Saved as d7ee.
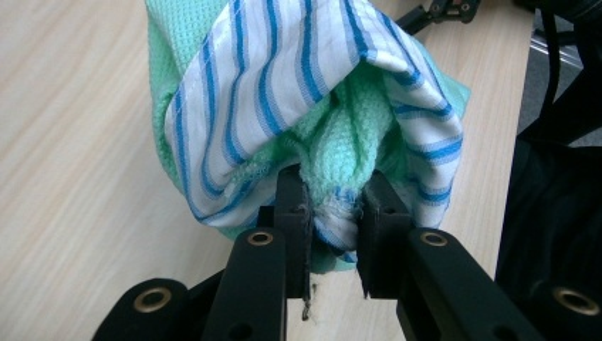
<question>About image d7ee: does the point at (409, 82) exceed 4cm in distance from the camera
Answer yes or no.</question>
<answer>yes</answer>
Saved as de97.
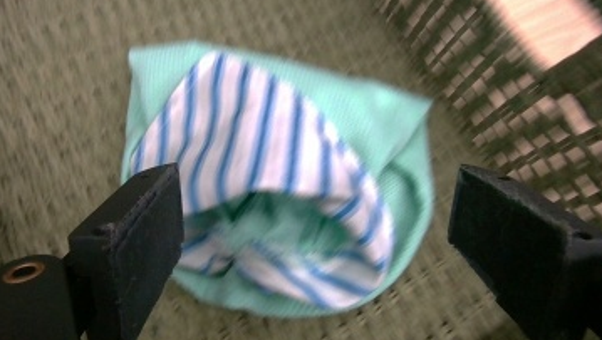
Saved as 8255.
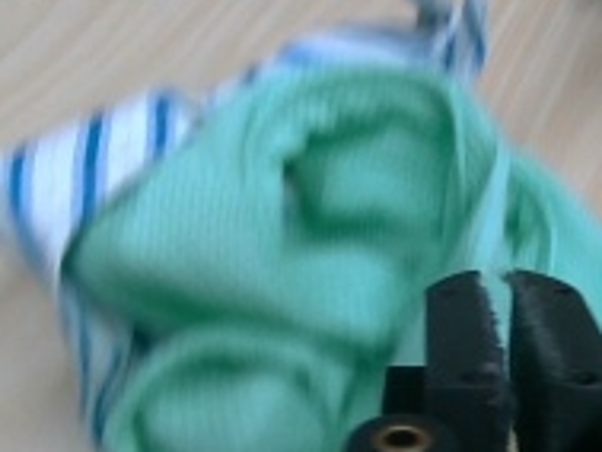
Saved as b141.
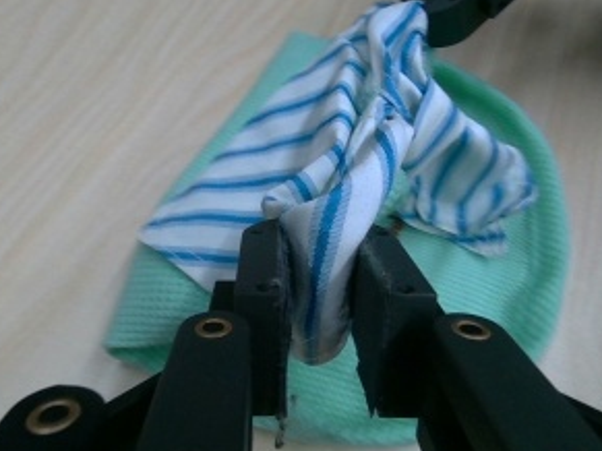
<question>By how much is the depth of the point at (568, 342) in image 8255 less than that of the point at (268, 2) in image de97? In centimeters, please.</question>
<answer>15cm</answer>
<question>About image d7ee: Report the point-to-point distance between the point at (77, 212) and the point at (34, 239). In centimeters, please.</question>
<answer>3cm</answer>
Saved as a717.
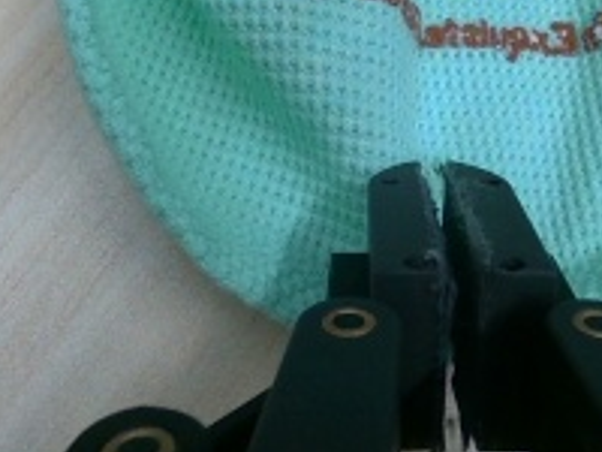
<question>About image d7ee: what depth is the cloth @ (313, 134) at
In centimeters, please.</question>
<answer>10cm</answer>
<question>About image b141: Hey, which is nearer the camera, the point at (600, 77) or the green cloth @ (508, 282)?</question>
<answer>the green cloth @ (508, 282)</answer>
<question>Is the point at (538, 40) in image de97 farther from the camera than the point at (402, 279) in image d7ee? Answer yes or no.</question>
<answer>yes</answer>
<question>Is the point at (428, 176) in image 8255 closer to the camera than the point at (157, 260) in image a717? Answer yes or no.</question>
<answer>no</answer>
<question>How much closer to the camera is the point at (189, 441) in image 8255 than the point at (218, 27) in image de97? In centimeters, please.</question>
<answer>8cm</answer>
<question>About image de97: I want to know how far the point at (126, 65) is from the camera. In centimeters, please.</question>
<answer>21cm</answer>
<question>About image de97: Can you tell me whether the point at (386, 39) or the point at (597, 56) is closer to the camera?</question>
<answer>the point at (597, 56)</answer>
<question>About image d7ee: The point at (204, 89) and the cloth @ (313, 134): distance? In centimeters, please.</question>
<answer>3cm</answer>
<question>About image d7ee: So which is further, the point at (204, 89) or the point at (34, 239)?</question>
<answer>the point at (34, 239)</answer>
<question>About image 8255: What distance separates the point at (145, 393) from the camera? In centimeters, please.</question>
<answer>15cm</answer>
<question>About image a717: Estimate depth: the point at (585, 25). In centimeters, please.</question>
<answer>11cm</answer>
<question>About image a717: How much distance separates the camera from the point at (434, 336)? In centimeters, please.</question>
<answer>7cm</answer>
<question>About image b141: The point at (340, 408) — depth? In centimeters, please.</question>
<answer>15cm</answer>
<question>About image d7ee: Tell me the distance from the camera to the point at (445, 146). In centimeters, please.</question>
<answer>8cm</answer>
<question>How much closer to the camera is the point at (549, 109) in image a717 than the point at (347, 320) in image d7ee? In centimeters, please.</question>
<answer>11cm</answer>
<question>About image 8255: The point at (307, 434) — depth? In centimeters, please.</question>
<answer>14cm</answer>
